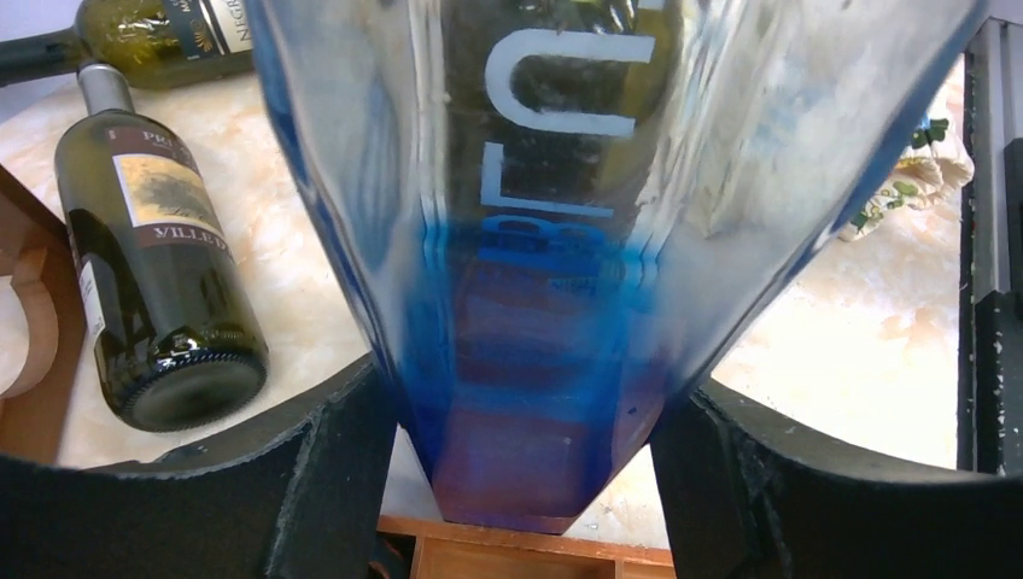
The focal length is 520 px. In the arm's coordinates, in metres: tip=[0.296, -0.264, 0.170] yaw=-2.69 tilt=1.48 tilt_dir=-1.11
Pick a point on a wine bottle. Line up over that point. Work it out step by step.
Wine bottle: pixel (175, 332)
Spot straight below the gripper: (523, 493)
Gap right in the image ~ -0.163 m
Gap up in the image ~ 0.053 m
Image right, in the arm's axes = (cos(yaw), sin(yaw)) = (cos(-2.69), sin(-2.69)) = (-0.900, -0.436)
Image up, in the arm's axes = (-sin(yaw), cos(yaw)) = (0.436, -0.900)
Move = gap right * image right + gap up * image up = -0.163 * (-0.900, -0.436) + 0.053 * (0.436, -0.900) = (0.170, 0.023) m
New position = tip + move = (0.296, -0.264) + (0.170, 0.023) = (0.466, -0.241) m
Distance to move = sqrt(0.170**2 + 0.023**2) = 0.172 m
Lined up before moving (within 0.02 m)? 0.172 >= 0.02, so no
